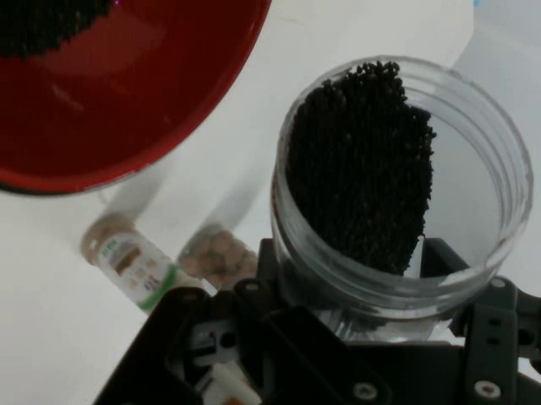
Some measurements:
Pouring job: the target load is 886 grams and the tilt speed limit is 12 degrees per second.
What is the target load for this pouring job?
The target load is 886 grams.

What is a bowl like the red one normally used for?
Holding or serving food

So how far away from us is the red bowl seen at x=128, y=110 in this picture?
0.233 m

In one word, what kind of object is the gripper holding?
Jar

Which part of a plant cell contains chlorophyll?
The chloroplast

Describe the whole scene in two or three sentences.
A black robotic gripper holds a clear, open container partly filled with dark granules above a white surface. A red bowl with similar dark material inside is at the upper left. Below it are a small bottle with a white and green label and another container of brownish pieces.

